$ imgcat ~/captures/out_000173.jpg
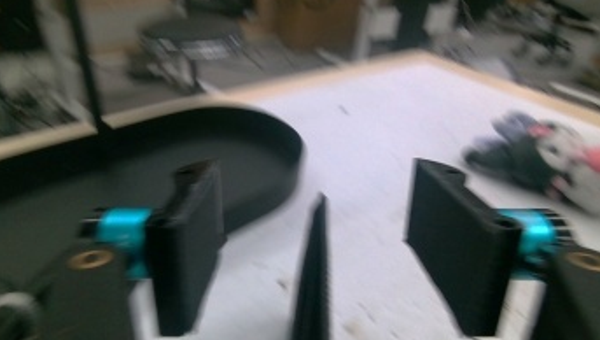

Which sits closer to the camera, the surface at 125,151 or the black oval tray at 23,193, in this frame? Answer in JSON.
{"estimate": "black oval tray at 23,193"}
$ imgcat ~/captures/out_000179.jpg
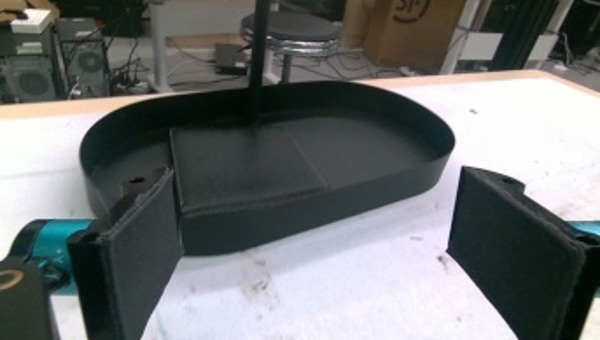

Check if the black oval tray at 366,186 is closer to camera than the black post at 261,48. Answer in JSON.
{"estimate": true}
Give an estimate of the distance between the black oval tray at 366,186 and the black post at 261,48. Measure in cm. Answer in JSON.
{"estimate_cm": 14.8}
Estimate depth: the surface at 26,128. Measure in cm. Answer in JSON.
{"estimate_cm": 29.9}
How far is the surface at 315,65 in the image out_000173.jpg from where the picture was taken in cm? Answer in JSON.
{"estimate_cm": 249.8}
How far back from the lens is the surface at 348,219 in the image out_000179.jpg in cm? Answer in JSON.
{"estimate_cm": 26.2}
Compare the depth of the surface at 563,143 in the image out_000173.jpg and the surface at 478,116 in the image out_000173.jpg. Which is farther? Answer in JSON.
{"estimate": "surface at 478,116 in the image out_000173.jpg"}
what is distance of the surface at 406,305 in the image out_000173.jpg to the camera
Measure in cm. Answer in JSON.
{"estimate_cm": 24.1}
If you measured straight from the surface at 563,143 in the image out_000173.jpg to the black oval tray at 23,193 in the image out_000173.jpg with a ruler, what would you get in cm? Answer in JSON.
{"estimate_cm": 45.5}
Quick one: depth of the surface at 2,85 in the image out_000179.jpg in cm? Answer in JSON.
{"estimate_cm": 116.3}
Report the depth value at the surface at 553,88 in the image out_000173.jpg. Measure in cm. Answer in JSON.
{"estimate_cm": 273.5}
